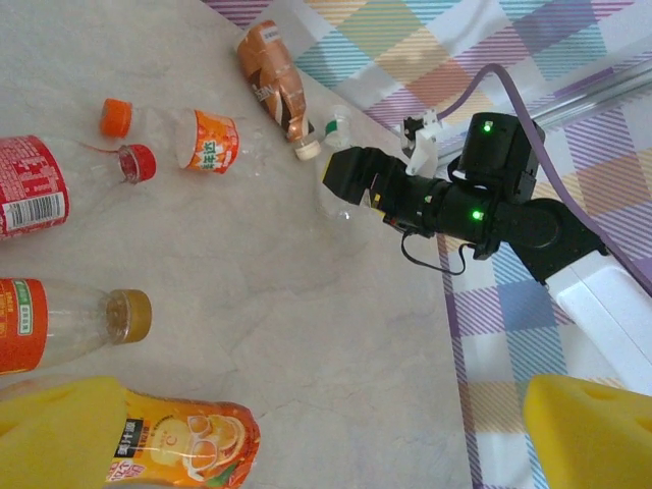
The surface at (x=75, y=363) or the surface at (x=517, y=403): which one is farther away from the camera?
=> surface at (x=517, y=403)
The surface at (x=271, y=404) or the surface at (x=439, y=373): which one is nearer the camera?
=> surface at (x=271, y=404)
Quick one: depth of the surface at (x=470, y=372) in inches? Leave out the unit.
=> 30.5
